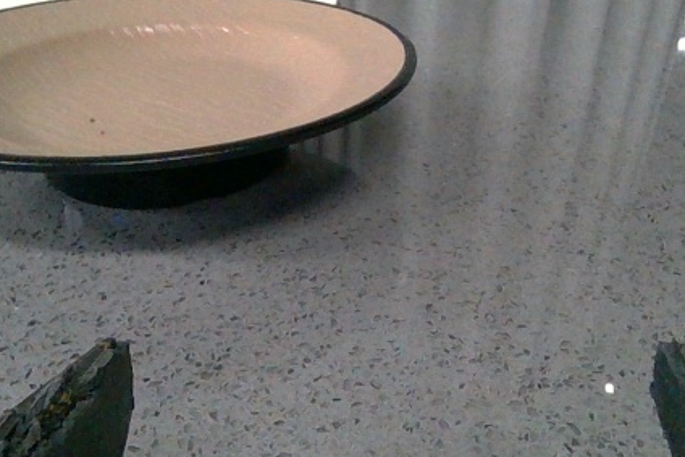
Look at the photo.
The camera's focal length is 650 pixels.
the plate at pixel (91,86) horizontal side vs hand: left
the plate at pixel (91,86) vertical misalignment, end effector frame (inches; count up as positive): -1.3
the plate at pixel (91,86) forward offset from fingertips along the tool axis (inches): 9.2
